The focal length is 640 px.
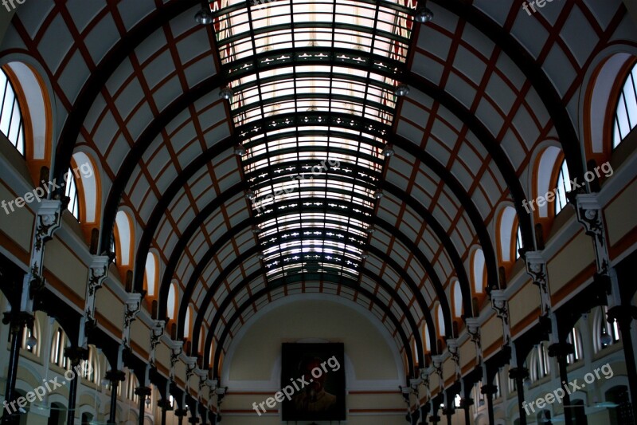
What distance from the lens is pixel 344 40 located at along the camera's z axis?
30.9m

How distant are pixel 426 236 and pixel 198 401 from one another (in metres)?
23.4

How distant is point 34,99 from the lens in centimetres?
2128

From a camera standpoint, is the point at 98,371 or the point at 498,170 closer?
the point at 498,170

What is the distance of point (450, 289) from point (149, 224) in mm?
20694

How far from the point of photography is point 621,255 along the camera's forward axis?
62.5 feet

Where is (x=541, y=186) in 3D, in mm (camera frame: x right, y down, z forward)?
(9280, -1092, 26781)

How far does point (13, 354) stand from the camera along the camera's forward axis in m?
18.7

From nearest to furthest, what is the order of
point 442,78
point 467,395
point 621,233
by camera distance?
point 621,233 → point 442,78 → point 467,395

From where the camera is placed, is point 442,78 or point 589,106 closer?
point 589,106

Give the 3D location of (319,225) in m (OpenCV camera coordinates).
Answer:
(0.10, 1.08, 54.66)

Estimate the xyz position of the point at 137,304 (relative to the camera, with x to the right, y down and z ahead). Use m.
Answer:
(-8.75, 4.46, 31.12)

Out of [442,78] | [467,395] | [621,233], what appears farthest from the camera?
[467,395]

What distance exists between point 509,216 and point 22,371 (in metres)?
24.1

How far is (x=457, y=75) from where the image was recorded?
28031mm

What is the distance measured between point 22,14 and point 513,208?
22.9 metres

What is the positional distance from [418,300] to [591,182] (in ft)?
96.1

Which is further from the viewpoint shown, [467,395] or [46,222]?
[467,395]

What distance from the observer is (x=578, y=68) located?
2152 centimetres

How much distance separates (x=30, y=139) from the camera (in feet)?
69.9

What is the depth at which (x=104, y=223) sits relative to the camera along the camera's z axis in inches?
1065

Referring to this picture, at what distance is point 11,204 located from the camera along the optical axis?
18828mm

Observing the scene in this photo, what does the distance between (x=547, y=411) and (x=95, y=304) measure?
937 inches
